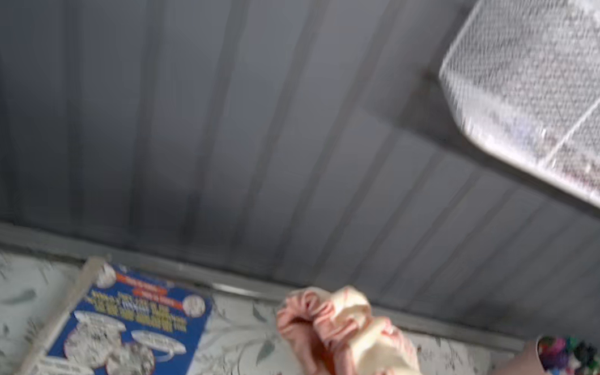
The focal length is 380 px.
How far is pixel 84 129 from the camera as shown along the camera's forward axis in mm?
426

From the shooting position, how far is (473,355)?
0.550 meters

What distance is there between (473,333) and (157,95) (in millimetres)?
567

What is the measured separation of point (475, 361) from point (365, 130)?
40.5 centimetres

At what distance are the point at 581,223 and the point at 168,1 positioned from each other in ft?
1.697

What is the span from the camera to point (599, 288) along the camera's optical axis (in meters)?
0.526

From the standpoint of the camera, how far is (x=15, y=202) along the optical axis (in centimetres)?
49.7

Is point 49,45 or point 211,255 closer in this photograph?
point 49,45

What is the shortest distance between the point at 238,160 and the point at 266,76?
0.098 metres

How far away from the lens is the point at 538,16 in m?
0.269

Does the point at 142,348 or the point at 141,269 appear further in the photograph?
the point at 141,269

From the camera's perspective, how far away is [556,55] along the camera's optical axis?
28.1 cm

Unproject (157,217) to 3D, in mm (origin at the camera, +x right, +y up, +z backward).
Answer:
(-156, -36, -496)

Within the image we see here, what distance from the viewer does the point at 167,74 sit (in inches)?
15.00

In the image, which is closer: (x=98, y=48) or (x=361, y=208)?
(x=98, y=48)

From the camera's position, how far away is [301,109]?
0.387 meters

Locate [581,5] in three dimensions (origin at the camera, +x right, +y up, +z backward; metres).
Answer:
(0.217, 0.134, -0.263)

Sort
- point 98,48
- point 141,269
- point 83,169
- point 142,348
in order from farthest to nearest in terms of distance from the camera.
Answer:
point 141,269
point 83,169
point 142,348
point 98,48

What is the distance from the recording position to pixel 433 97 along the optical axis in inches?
14.24

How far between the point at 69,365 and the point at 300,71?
0.317 m

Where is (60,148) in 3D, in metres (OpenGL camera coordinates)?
(-0.222, 0.033, -0.443)

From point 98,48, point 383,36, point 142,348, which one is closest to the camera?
point 383,36

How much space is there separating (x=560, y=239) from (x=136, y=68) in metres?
0.529
